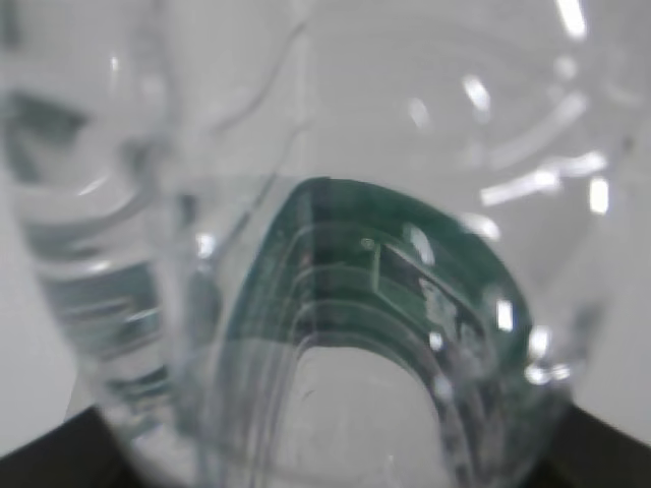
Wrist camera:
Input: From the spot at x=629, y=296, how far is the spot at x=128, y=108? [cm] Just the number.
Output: 37.6
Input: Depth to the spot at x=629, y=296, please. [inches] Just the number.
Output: 14.4
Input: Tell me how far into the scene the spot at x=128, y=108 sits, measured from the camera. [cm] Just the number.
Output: 33.5
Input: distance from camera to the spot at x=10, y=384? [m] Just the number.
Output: 0.360
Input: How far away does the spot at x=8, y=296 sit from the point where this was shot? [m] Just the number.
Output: 0.351
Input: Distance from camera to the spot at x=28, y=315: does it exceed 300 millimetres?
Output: yep
